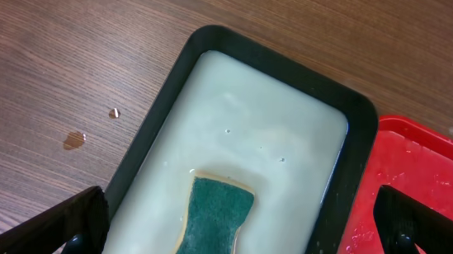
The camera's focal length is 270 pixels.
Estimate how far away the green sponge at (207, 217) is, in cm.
24.5
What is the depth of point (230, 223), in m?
0.243
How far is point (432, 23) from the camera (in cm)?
31.9
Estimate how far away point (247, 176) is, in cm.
25.4
